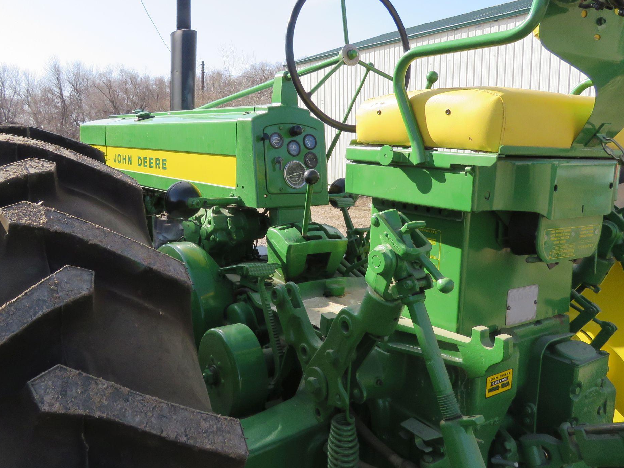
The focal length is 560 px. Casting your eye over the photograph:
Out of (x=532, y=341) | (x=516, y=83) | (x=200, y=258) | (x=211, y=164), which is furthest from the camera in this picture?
(x=516, y=83)

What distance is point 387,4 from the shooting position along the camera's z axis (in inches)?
111

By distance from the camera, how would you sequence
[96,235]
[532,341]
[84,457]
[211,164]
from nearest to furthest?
[84,457] < [96,235] < [532,341] < [211,164]

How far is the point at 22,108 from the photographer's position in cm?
3109

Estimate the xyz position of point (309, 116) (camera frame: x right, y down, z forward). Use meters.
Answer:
(-0.01, -0.58, 2.72)

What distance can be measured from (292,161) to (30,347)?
2037 millimetres

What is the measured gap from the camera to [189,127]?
3.10m

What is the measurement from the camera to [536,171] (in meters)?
1.51

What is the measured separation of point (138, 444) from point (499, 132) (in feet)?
3.71

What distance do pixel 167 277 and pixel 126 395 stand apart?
0.26 m

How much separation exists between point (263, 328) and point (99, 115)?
29094 millimetres

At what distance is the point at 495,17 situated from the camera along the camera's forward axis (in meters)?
9.17

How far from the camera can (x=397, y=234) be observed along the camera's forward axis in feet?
4.49

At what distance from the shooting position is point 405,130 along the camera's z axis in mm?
1685

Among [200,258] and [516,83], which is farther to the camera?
[516,83]

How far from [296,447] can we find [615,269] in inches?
69.2

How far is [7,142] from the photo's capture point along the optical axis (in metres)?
1.08

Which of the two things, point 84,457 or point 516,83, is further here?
point 516,83

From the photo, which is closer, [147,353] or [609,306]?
[147,353]

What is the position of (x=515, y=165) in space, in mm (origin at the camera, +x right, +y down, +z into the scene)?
(545, -185, 1515)

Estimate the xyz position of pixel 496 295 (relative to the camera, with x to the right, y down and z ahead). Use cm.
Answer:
(55, 18, 172)

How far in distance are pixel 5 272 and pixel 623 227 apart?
73.3 inches

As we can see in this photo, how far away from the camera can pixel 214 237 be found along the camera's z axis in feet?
9.19
